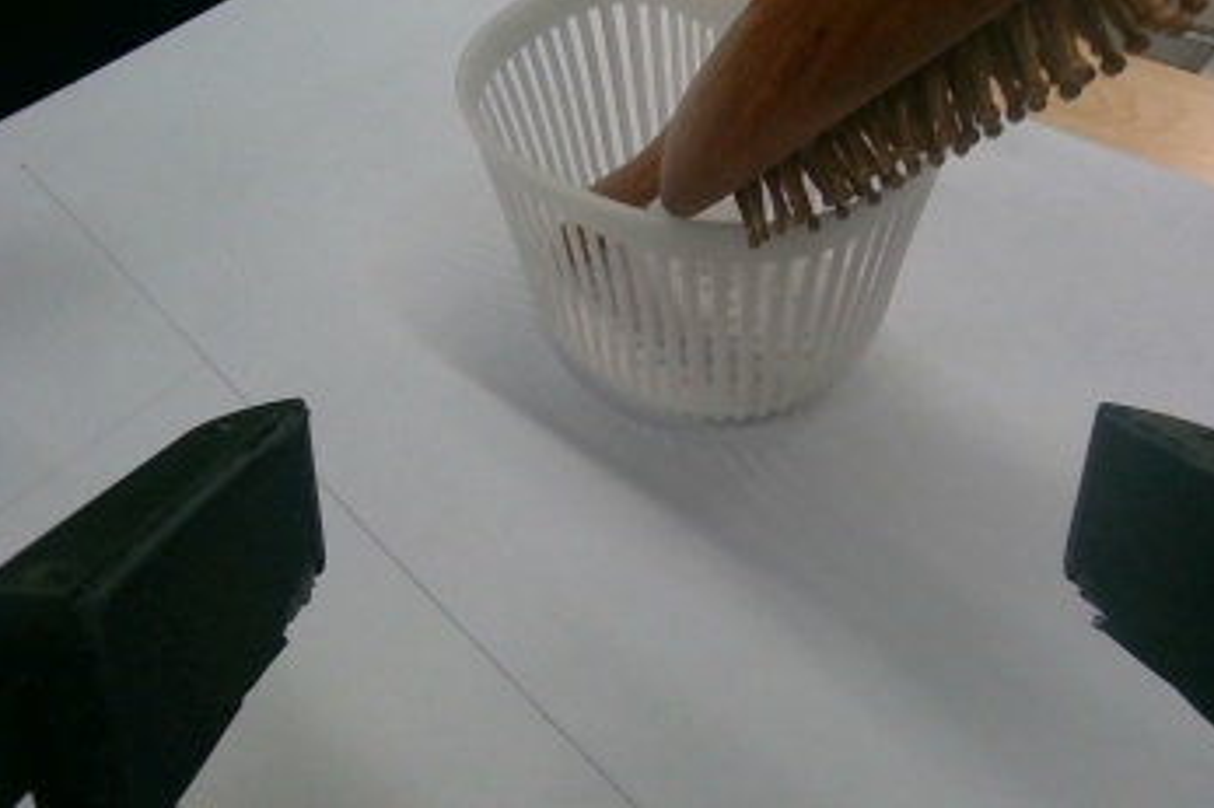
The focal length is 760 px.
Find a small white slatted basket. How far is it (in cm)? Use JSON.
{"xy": [704, 302], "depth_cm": 20.2}
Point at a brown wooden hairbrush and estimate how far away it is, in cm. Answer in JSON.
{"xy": [862, 54], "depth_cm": 11.2}
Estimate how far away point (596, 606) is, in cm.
22.2
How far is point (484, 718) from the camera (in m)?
0.207
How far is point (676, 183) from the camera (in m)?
0.168
